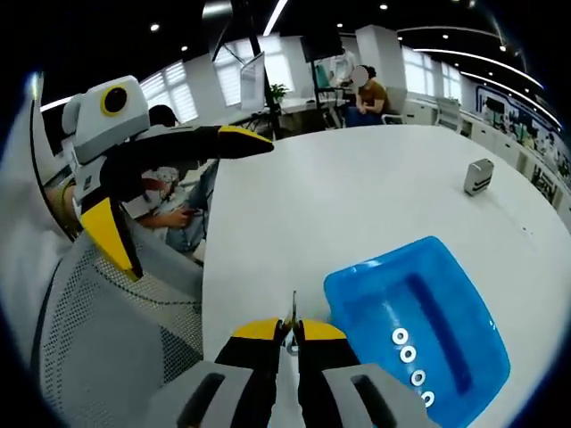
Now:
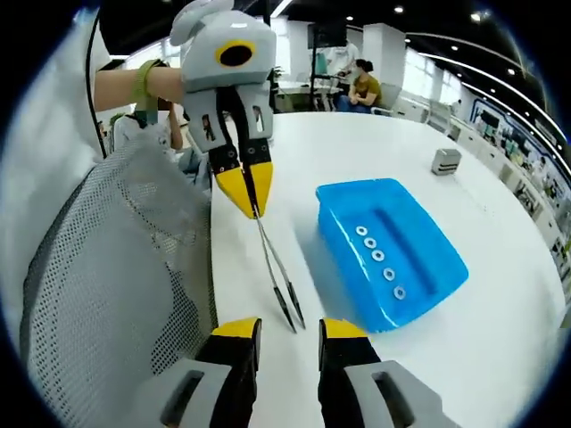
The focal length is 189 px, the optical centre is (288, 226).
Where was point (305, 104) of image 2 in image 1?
[315, 119]
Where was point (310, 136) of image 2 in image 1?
[319, 166]
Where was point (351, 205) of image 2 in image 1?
[375, 285]
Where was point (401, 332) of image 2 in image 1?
out of view
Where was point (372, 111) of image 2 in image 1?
[383, 120]
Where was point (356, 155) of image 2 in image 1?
[377, 186]
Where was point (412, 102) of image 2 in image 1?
[420, 103]
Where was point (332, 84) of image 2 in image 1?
[337, 96]
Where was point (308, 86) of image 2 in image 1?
[313, 101]
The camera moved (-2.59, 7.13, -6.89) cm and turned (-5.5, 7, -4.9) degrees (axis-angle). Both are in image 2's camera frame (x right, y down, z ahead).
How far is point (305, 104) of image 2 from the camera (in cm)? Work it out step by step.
Match in image 1: (315, 119)
Lens distortion: too large to triangulate
Estimated depth ≈ 217.8 cm
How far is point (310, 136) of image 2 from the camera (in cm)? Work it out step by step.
Match in image 1: (319, 166)
Lens distortion: too large to triangulate
Estimated depth ≈ 45.1 cm
